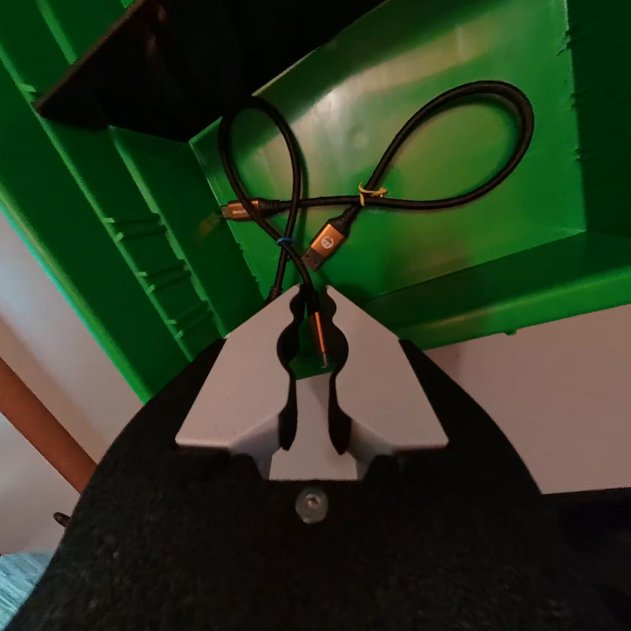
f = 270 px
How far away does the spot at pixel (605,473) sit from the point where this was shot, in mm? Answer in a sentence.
Looking through the camera, the spot at pixel (605,473) is about 193 mm away.
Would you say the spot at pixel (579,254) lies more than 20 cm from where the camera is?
Nope
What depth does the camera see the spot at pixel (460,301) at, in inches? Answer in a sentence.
Looking through the camera, the spot at pixel (460,301) is about 5.2 in away.
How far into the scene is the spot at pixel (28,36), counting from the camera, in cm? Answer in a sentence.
The spot at pixel (28,36) lies at roughly 9.9 cm from the camera.
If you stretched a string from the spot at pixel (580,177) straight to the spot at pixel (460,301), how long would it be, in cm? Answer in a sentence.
The actual distance between the spot at pixel (580,177) and the spot at pixel (460,301) is close to 8.4 cm.
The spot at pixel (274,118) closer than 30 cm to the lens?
Yep
